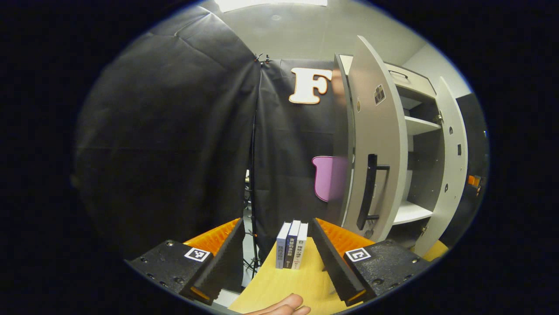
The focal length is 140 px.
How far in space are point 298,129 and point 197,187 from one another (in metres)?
0.593

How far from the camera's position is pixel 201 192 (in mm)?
439

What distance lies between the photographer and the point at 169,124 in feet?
0.916

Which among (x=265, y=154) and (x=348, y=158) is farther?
(x=265, y=154)

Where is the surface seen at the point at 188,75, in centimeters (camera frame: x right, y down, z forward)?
(-27.0, -28.2, 27.2)

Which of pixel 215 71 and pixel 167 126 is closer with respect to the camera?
pixel 167 126

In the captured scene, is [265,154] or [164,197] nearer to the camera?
[164,197]

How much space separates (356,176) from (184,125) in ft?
1.736

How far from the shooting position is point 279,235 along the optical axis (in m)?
0.479

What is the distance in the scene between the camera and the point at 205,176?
0.458 m

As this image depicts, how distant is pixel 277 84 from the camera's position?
748 mm

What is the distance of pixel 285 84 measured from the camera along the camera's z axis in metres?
0.730

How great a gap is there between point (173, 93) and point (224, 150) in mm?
361

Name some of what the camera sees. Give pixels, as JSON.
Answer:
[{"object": "tall grey wooden cabinet", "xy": [419, 127]}]

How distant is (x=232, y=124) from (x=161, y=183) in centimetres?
42.2

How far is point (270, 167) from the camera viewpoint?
76.4 cm

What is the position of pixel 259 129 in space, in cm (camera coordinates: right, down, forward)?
(-11.0, -18.8, 74.3)

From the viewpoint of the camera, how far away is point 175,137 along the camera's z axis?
0.313m
